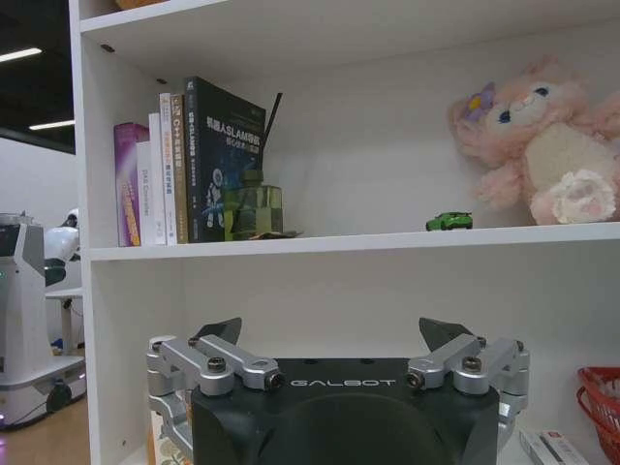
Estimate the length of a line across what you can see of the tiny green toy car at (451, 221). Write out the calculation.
Real span ≈ 6.2 cm
Edge pixels: (428, 221), (472, 221)
Span in the image = 472 - 428 = 44 px
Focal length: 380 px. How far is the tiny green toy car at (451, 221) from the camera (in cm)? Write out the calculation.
Depth = focal length * real span / span in the image = 380 * 6.2 / 44 = 53.5 cm
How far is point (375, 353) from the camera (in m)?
0.706
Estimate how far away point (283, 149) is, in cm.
74.8
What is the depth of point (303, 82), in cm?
73.6
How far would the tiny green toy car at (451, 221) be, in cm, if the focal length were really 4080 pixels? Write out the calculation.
Depth = focal length * real span / span in the image = 4080 * 6.2 / 44 = 574.9 cm
